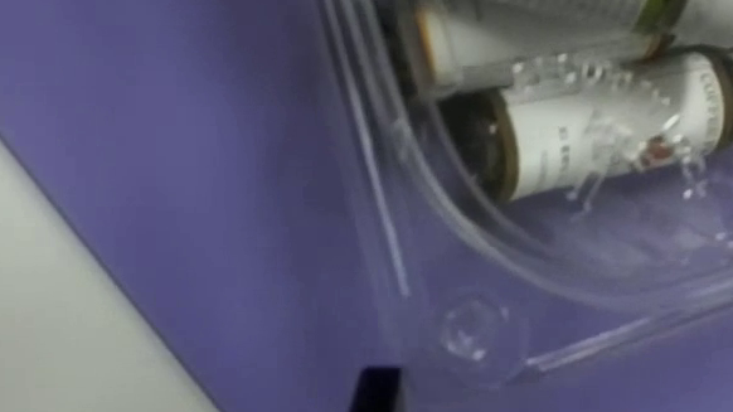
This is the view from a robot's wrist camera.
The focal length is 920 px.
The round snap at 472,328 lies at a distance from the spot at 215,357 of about 6.1 centimeters.
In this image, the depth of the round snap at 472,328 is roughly 22.3 centimeters.
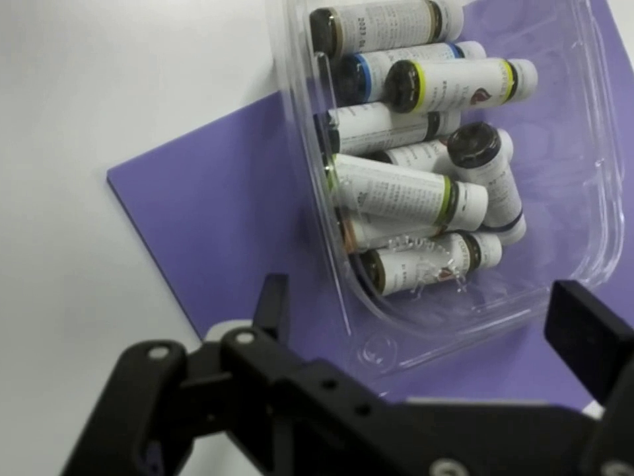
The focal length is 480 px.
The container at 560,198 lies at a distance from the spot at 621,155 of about 6.3 centimeters.
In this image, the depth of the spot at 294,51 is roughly 24.3 centimeters.
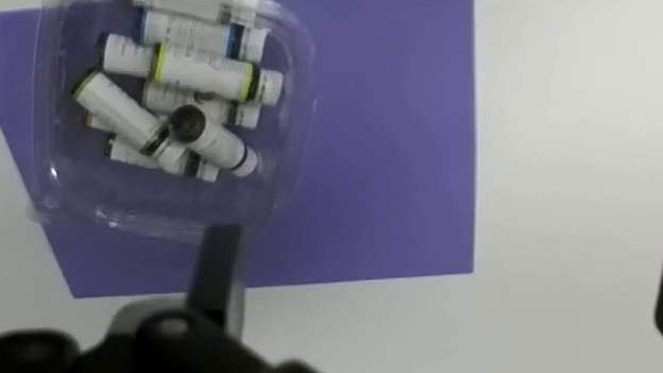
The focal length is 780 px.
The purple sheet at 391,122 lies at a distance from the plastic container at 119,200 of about 21.1 centimeters.
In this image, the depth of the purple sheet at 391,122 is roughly 53.6 centimeters.
